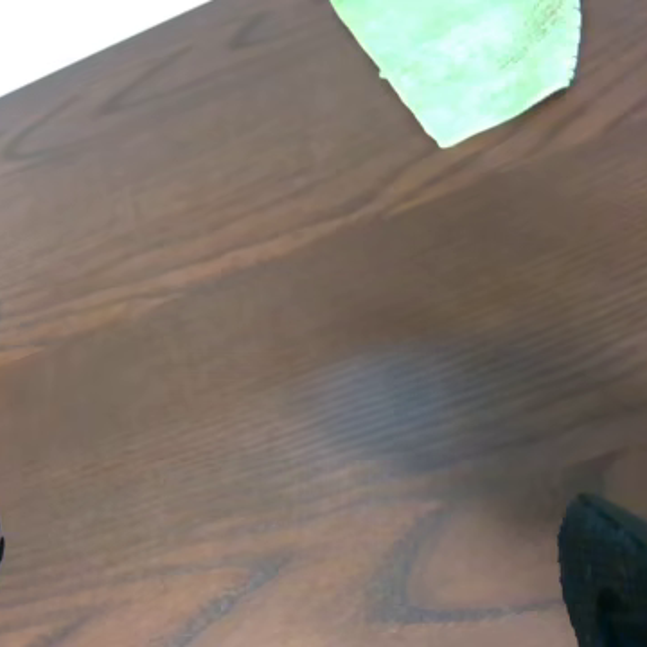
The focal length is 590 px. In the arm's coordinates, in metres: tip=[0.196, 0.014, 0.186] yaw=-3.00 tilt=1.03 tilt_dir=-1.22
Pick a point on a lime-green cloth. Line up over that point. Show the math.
Lime-green cloth: at (471, 56)
Going straight down, the gripper lands at: (422, 633)
Offset right in the image ≈ 0.082 m
Offset up in the image ≈ 0.359 m
Image right, in the arm's axes = (cos(yaw), sin(yaw)) = (cos(-3.00), sin(-3.00)) = (-0.990, -0.141)
Image up, in the arm's axes = (-sin(yaw), cos(yaw)) = (0.141, -0.990)
Move = offset right × image right + offset up × image up = 0.082 × (-0.990, -0.141) + 0.359 × (0.141, -0.990) = (-0.031, -0.367) m
Target = tip + move = (0.196, 0.014) + (-0.031, -0.367) = (0.165, -0.353) m
Length of the move = √((-0.031)² + (-0.367)²) = 0.368 m
Lined up already (within 0.02 m)? 0.368 ≥ 0.02, so no
